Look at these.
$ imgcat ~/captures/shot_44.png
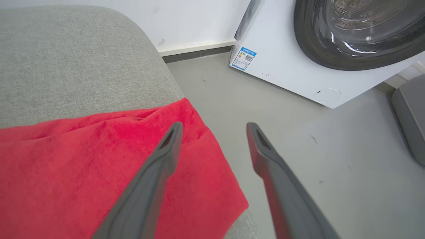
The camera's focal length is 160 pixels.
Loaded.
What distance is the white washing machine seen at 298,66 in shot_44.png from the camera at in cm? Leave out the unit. 72.6
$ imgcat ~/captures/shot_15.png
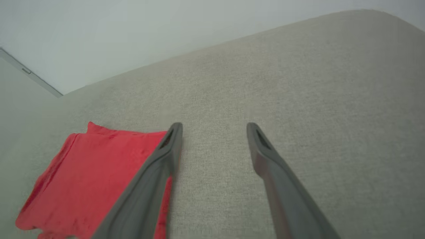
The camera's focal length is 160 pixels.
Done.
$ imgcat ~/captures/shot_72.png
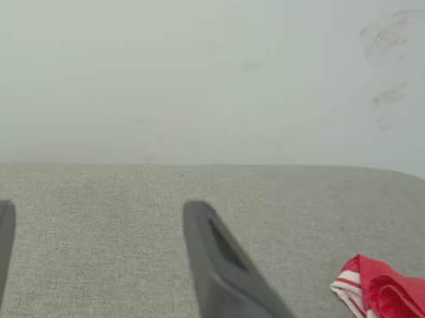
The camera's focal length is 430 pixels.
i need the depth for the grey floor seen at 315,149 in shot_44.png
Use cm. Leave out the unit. 74.4
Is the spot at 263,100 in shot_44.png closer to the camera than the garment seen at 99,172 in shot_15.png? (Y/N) N
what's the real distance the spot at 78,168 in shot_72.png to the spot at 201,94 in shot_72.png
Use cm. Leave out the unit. 25.7
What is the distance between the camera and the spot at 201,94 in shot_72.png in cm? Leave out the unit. 67.7
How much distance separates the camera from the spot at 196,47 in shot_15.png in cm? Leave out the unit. 63.3
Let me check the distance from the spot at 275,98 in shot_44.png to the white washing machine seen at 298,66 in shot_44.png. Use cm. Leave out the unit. 17.7
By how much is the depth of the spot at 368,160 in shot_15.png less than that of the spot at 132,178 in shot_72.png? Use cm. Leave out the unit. 30.9
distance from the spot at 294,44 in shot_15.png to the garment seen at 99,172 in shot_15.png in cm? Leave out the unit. 39.9
